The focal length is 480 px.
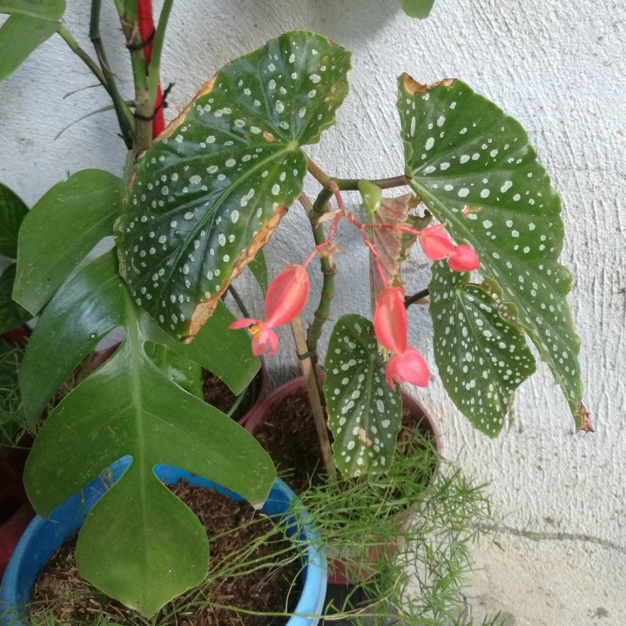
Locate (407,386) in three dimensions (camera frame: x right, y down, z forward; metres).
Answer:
(0.20, 0.15, 0.98)

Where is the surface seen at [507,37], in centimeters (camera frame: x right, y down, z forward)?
(25, -35, 60)

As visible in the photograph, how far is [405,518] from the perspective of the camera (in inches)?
29.4

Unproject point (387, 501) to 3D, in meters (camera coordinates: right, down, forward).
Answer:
(0.11, 0.29, 0.73)

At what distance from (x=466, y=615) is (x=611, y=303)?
0.65 m

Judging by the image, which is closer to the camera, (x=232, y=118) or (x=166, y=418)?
(x=232, y=118)

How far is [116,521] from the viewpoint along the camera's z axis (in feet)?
1.66

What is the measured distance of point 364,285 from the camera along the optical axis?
2.91ft

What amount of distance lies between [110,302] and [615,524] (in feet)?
3.16

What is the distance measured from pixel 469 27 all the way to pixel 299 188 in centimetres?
39

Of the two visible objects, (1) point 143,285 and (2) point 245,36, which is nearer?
(1) point 143,285

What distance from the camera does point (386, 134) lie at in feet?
2.35

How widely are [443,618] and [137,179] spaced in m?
0.73

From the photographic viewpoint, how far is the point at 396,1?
618mm

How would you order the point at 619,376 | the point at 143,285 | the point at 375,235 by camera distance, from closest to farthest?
the point at 375,235 < the point at 143,285 < the point at 619,376

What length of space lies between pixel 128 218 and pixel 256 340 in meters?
0.21

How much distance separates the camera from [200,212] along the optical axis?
428 mm

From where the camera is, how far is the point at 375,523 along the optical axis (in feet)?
2.29

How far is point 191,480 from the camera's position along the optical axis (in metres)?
0.77

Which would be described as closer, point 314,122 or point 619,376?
point 314,122

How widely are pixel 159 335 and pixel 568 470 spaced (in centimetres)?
79

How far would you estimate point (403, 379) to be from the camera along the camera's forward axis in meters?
0.35

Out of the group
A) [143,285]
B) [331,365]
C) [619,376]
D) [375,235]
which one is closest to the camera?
[375,235]
